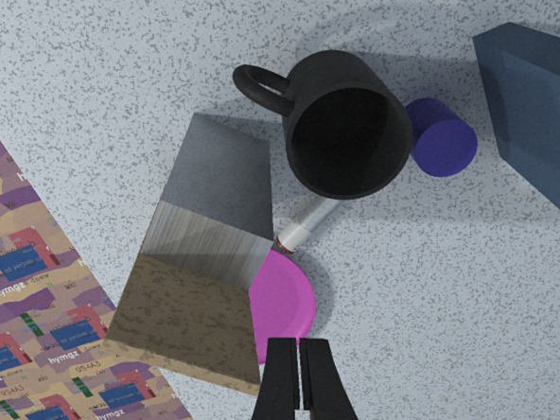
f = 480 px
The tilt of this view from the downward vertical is 29 degrees.
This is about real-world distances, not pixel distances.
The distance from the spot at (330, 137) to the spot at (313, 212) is 0.06 m.
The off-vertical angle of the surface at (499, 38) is 0 degrees.
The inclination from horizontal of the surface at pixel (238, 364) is 78 degrees.
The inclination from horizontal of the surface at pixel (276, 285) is 0 degrees.
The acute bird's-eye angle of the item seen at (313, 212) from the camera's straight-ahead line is 44 degrees.
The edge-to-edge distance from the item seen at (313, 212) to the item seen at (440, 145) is 0.05 m.
